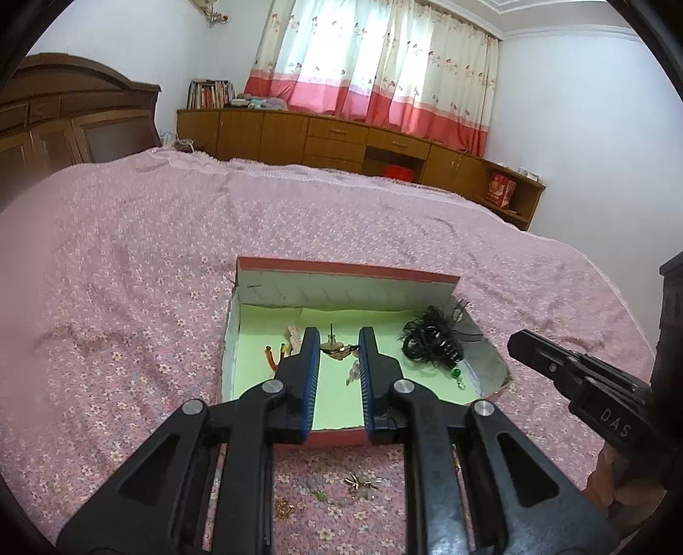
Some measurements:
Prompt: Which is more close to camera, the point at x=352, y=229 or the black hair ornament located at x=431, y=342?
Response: The black hair ornament located at x=431, y=342

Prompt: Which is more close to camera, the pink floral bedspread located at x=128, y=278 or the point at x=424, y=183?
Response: The pink floral bedspread located at x=128, y=278

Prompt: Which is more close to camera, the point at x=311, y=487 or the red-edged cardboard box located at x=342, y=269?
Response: The point at x=311, y=487

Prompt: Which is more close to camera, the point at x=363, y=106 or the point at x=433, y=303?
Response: The point at x=433, y=303

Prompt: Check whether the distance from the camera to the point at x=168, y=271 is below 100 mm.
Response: No

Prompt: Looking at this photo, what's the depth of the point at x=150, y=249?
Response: 338 mm

